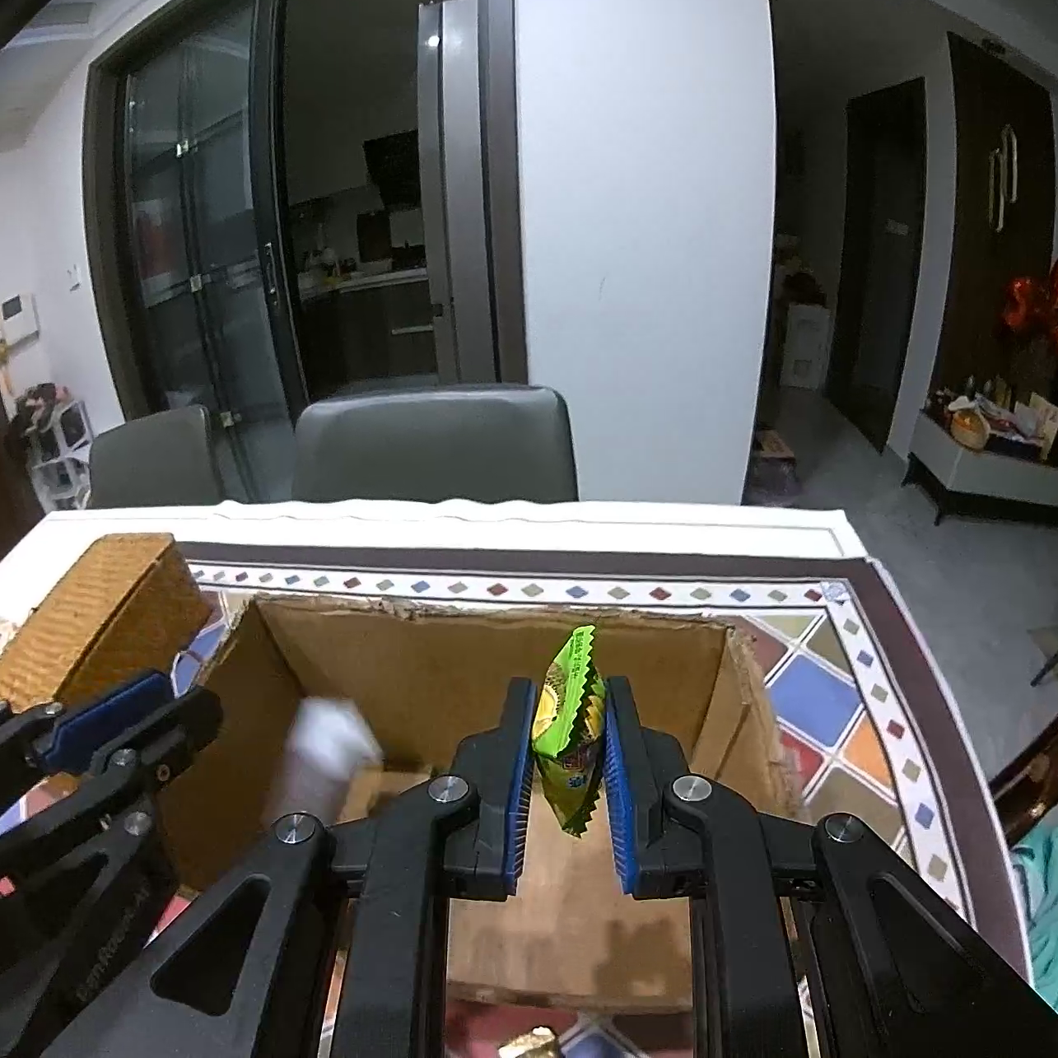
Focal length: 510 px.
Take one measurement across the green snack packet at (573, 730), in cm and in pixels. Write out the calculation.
Actual span ≈ 1.5 cm
Opposite edges: (532, 728), (602, 732)
Apparent span = √((602 - 532)² + (732 - 728)²) = 70 px
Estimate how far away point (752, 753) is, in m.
0.17
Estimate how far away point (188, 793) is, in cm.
15.4
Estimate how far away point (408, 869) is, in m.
0.06
